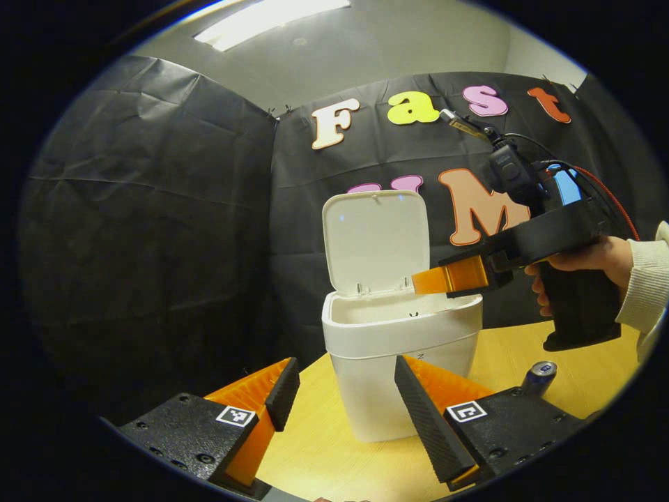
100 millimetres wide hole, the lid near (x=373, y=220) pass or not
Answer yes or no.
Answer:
no
